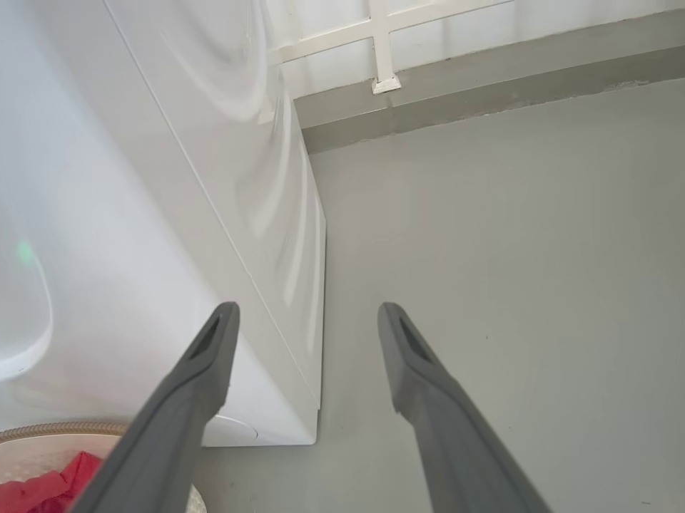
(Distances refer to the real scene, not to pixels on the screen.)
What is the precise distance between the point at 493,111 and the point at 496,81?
0.067 m

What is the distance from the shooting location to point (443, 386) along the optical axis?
7.5 centimetres

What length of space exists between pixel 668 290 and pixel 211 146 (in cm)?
57.8

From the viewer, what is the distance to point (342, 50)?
1050mm

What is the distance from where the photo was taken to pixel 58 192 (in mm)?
155

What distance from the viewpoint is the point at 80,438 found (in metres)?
0.339

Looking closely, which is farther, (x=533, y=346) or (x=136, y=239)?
(x=533, y=346)

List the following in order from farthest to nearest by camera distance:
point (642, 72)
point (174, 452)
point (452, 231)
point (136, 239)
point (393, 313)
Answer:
point (642, 72) > point (452, 231) > point (136, 239) > point (393, 313) > point (174, 452)

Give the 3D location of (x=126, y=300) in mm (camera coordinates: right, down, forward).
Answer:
(-139, 28, 209)

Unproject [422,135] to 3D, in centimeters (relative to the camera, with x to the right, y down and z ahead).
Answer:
(20.0, -30.9, 95.5)

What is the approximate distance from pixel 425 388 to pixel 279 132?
1.413 feet

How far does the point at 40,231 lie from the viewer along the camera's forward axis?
0.558 feet

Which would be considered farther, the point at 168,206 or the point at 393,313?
the point at 168,206

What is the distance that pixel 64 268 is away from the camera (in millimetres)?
189

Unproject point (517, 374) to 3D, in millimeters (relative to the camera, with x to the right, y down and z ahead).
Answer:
(212, 145, 442)

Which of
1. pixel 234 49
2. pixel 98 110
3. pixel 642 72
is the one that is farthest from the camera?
pixel 642 72

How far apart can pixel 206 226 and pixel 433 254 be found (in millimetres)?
475

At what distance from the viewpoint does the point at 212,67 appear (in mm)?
262

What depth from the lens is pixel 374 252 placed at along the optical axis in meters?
0.657

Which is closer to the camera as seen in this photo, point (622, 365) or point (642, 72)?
point (622, 365)

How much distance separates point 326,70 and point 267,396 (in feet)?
3.415

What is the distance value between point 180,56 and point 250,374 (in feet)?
0.754

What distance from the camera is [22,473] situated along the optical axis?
1.185 ft
